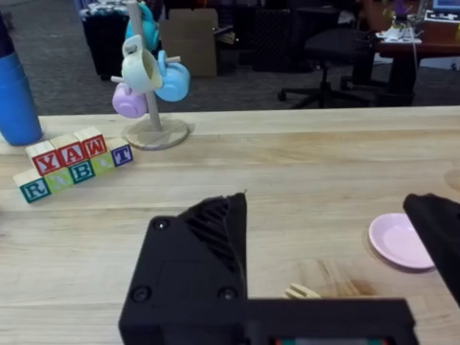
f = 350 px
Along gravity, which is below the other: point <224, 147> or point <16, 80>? It's point <224, 147>.
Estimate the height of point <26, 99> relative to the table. Its height is 7.4 centimetres.
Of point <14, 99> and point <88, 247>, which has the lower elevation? It's point <88, 247>.
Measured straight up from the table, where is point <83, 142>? It's 5.6 centimetres up.
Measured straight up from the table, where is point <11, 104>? Its height is 7.4 centimetres.
